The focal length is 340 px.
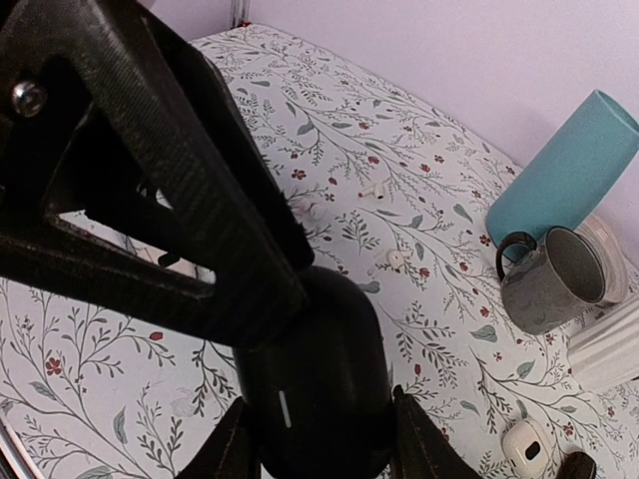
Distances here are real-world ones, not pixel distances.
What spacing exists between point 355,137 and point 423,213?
0.143 metres

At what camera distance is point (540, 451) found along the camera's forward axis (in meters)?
0.213

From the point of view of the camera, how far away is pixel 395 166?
0.425 metres

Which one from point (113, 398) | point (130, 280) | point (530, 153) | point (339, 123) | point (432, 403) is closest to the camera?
point (130, 280)

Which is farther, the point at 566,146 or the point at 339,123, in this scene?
the point at 339,123

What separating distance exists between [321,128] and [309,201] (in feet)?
0.454

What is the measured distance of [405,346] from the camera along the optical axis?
0.281 meters

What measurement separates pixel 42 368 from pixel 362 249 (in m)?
0.314

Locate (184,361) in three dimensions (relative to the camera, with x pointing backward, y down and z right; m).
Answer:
(-0.235, 0.095, -0.105)

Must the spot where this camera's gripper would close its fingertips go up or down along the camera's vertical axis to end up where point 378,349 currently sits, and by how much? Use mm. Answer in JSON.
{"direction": "up", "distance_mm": 23}

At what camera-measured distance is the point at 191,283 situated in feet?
0.199

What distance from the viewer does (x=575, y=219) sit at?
0.289m

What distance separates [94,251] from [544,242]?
334 mm

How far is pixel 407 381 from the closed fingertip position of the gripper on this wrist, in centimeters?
19.5

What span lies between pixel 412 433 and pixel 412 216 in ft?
1.066

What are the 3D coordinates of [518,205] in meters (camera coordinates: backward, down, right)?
(-0.332, -0.036, 0.218)

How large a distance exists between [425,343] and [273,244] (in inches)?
10.40

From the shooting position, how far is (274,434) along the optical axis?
74 mm

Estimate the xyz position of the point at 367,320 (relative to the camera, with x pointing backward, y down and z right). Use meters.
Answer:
(-0.085, 0.021, 0.012)

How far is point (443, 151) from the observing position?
1.555 feet

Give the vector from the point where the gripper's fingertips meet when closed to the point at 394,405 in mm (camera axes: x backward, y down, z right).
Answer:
(7, -5, 19)

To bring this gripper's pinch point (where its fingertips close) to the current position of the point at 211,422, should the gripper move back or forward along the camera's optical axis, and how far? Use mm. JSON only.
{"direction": "forward", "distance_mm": 120}

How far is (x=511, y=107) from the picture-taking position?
0.471m

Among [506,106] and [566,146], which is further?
[506,106]

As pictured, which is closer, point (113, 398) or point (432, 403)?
point (113, 398)

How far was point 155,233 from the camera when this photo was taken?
0.099 m

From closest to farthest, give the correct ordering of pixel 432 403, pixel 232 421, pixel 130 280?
1. pixel 130 280
2. pixel 232 421
3. pixel 432 403
